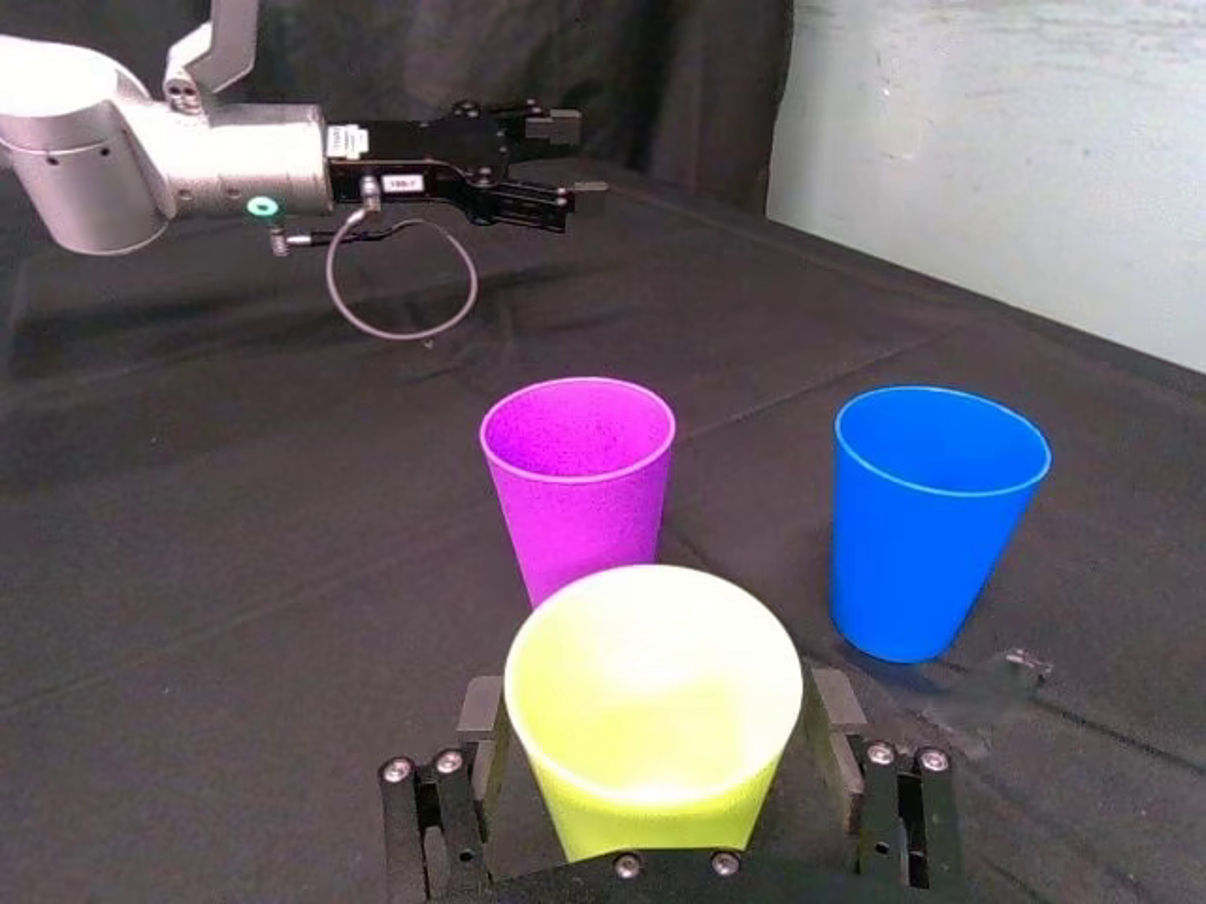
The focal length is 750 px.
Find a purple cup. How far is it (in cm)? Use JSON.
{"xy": [575, 447], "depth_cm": 28.1}
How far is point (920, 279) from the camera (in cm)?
55.0
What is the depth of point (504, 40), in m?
0.790
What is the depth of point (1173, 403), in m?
0.395
